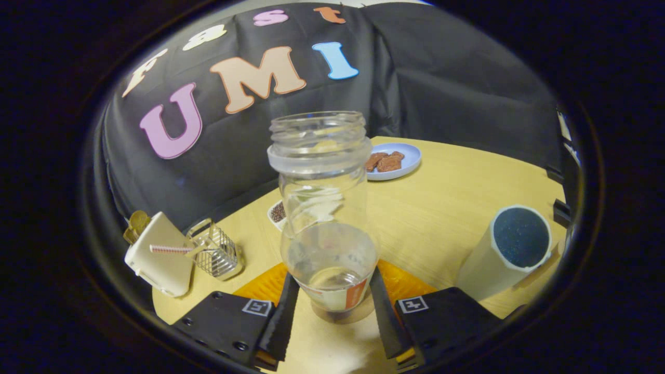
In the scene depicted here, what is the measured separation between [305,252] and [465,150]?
21.80 inches

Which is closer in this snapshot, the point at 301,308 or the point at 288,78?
the point at 301,308

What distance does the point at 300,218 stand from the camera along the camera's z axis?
80 mm

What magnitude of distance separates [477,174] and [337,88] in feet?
2.13

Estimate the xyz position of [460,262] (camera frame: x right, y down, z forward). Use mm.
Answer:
(155, 100, 157)

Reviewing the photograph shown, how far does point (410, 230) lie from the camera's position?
23.0cm

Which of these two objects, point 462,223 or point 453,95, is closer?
point 462,223

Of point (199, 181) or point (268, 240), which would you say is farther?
point (199, 181)

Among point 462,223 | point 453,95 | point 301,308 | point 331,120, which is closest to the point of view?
point 331,120

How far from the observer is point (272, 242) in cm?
26.7

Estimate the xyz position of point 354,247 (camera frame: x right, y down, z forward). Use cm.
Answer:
(0.9, 3.3, 8.8)

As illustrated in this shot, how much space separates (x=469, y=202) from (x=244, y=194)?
663 millimetres

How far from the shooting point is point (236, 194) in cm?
54.5

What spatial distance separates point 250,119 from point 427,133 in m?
0.92

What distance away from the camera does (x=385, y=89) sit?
0.73m

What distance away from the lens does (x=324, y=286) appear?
87 millimetres

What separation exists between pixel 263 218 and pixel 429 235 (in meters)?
0.31

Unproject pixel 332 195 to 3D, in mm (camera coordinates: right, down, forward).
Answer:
(-2, 1, 73)

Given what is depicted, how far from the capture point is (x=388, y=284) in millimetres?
93

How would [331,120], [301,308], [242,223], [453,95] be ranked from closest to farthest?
[331,120] → [301,308] → [242,223] → [453,95]

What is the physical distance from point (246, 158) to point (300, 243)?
55.8 centimetres

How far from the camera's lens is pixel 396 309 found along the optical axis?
0.212 feet

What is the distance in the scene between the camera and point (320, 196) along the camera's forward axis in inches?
2.84
